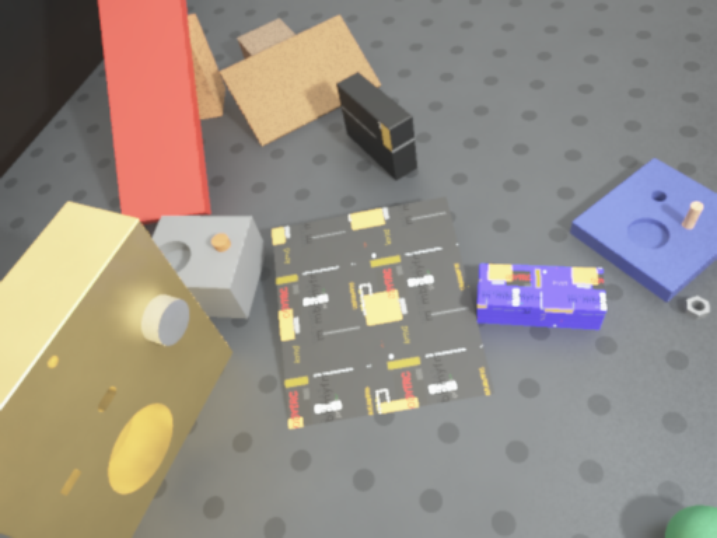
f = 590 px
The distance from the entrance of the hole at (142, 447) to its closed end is 32 millimetres.
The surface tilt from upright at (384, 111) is 89 deg.
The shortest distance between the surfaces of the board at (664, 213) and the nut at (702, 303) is 8 millimetres.
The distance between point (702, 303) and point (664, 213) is 72 millimetres.
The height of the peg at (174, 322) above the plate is 11 millimetres.
